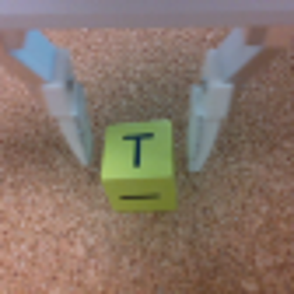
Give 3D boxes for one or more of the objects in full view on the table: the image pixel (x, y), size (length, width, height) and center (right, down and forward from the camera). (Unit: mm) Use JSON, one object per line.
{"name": "yellow-green cube", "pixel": [138, 166], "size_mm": [35, 35, 35], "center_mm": [-2, 11, 195]}

